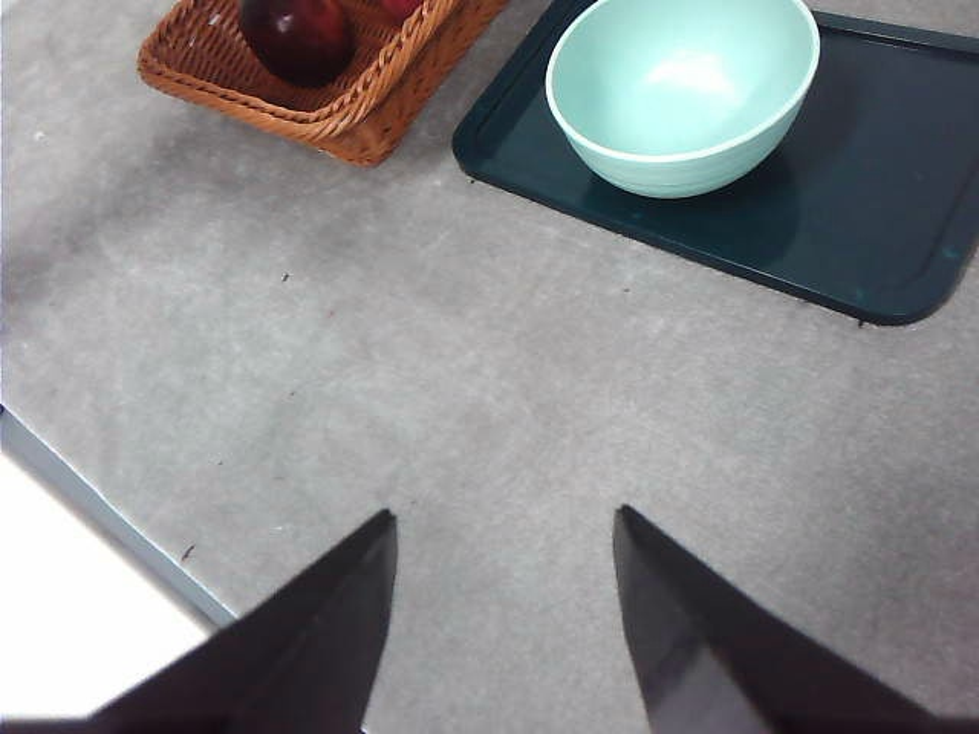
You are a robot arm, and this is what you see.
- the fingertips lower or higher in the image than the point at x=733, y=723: higher
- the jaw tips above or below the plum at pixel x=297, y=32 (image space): below
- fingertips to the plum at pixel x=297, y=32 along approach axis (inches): 14.0
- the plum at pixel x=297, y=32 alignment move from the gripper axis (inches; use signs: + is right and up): -4.8, 4.2
